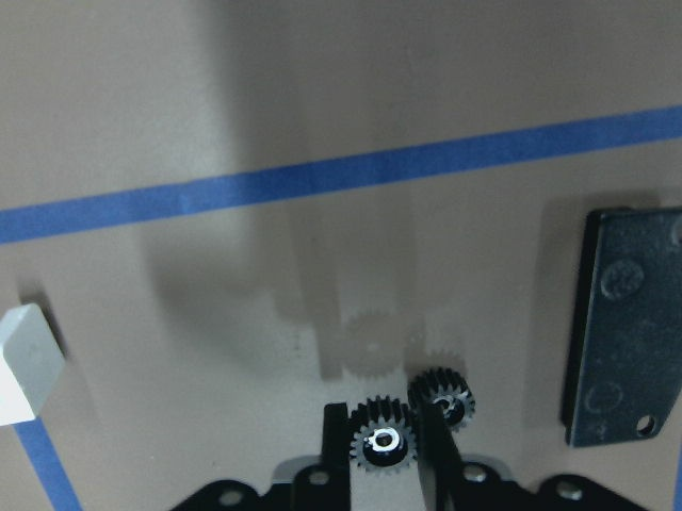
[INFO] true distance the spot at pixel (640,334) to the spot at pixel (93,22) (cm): 19
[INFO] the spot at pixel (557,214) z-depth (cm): 16
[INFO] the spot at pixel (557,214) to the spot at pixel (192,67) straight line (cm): 12
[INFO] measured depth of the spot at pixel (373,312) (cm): 16
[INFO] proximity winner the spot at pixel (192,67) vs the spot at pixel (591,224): spot at pixel (192,67)
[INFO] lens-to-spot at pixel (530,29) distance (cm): 14
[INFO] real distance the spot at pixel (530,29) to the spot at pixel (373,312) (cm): 10
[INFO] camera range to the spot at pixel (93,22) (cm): 13
